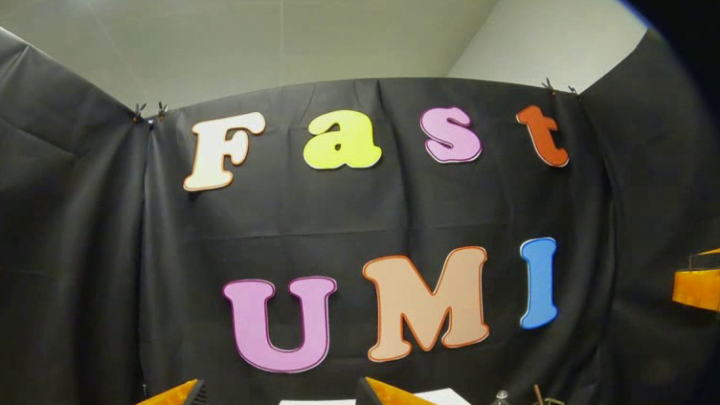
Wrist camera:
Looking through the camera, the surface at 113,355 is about 51 centimetres away.
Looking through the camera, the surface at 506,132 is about 94 centimetres away.
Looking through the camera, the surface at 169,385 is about 61 centimetres away.
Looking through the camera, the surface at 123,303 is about 63 centimetres away.
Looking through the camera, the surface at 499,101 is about 100 centimetres away.
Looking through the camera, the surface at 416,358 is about 66 centimetres away.
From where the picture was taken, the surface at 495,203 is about 83 centimetres away.
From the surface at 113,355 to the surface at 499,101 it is 154 centimetres.
